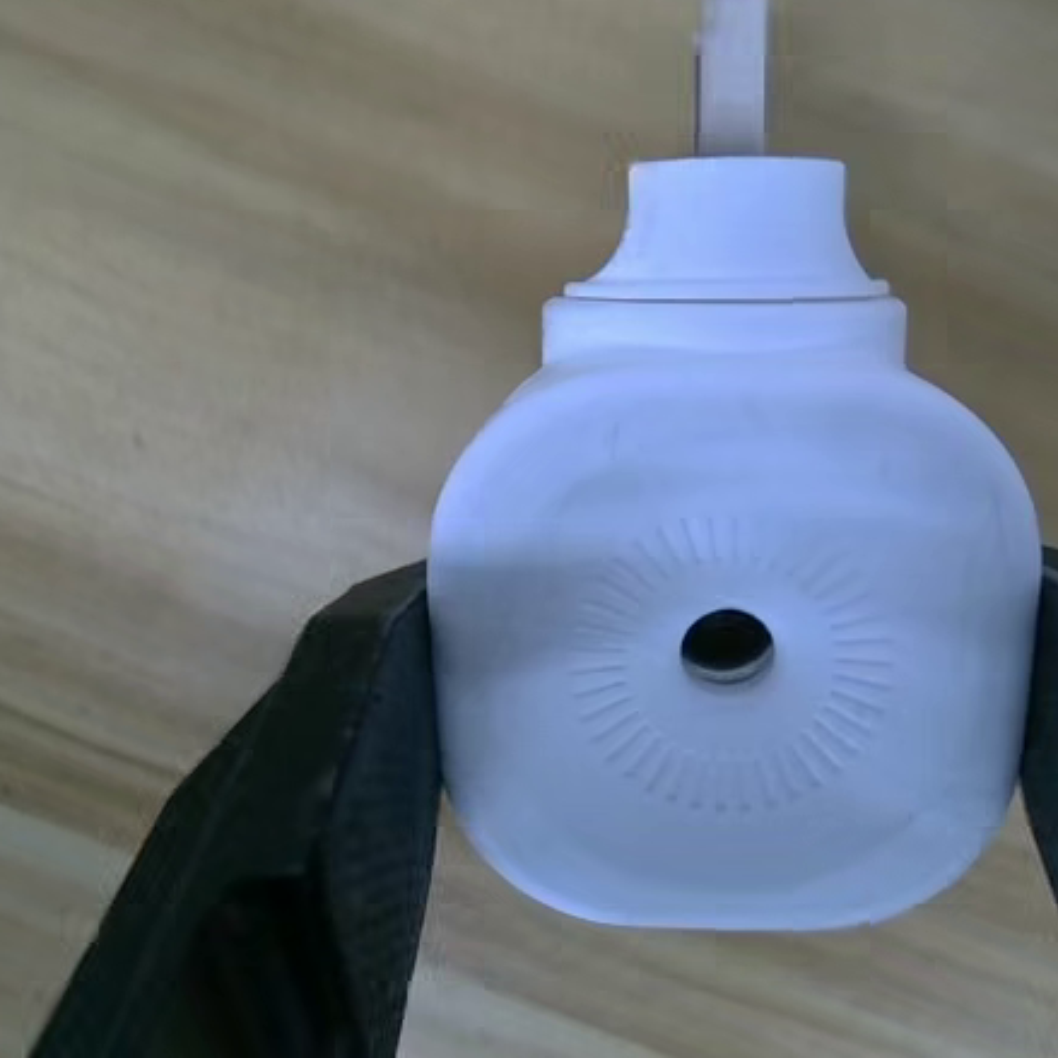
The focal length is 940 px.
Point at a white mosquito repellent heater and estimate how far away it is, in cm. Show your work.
Position in the image: (738, 557)
Opposite edges: (459, 460), (1011, 460)
Apparent span = 1011 - 459 = 552 px
Real span ≈ 5.0 cm
Depth = focal length × real span / apparent span = 940 × 5.0 / 552 = 8.5 cm
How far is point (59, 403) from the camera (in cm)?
12.3
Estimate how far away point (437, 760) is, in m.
0.09
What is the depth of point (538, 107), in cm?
11.3
